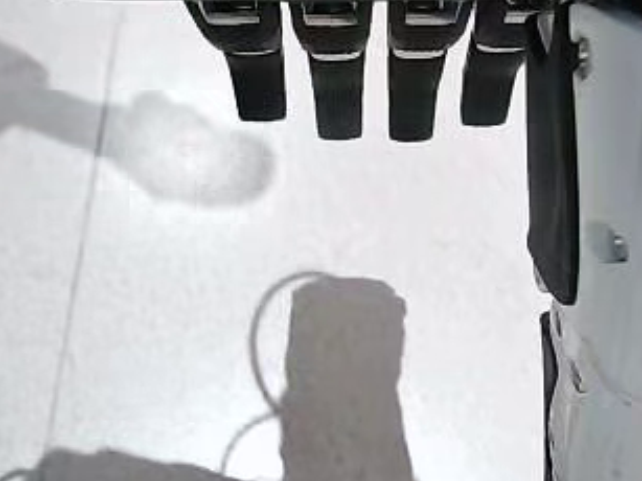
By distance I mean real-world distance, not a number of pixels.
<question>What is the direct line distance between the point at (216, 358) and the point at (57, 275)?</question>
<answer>About 145 mm apart.</answer>
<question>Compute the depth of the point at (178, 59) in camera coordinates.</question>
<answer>The depth is 637 mm.</answer>
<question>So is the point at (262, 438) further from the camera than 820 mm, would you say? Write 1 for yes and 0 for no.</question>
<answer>0</answer>
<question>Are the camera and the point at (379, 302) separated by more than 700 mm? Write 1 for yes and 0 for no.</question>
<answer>0</answer>
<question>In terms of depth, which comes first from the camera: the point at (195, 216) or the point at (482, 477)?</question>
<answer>The point at (482, 477) is closest.</answer>
